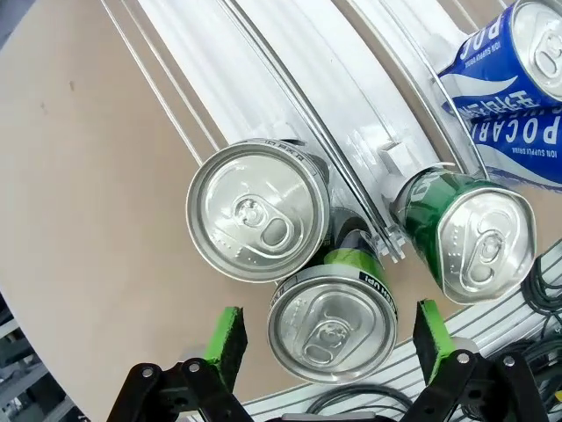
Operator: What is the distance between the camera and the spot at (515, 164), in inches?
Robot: Around 6.1 in.
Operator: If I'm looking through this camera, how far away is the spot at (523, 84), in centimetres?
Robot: Around 10.1 cm.
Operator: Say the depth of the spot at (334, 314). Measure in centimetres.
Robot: Around 11.9 cm.
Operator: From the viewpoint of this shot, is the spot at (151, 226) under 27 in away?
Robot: Yes.
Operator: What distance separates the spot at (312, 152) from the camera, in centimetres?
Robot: Around 24.5 cm.
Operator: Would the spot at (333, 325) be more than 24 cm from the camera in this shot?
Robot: No.
